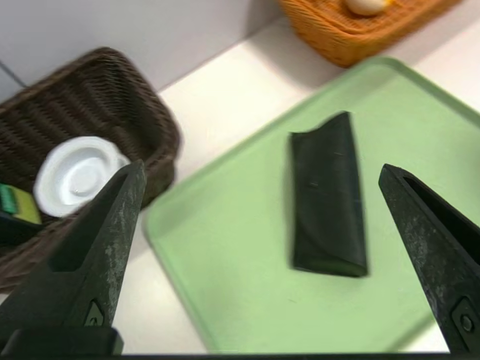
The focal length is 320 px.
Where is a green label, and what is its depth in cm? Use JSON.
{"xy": [7, 199], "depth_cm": 36.0}
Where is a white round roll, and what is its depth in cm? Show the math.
Pixel: (75, 175)
Opposite edges: (38, 206), (107, 140)
Size in pixels = √((107 - 38)² + (206 - 140)²) = 95 px
Physical size ≈ 10.6 cm
Depth = focal length × physical size / size in pixels = 320 × 10.6 / 95 = 35.7 cm
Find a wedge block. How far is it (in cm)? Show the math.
Pixel: (328, 200)
Opposite edges: (318, 126), (330, 274)
Size in pixels = √((330 - 318)² + (274 - 126)²) = 148 px
Physical size ≈ 15.8 cm
Depth = focal length × physical size / size in pixels = 320 × 15.8 / 148 = 34.2 cm
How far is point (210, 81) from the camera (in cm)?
47.8
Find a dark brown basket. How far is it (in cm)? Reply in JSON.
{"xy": [17, 140], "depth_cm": 38.9}
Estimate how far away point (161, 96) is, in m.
0.483
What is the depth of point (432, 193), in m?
0.099
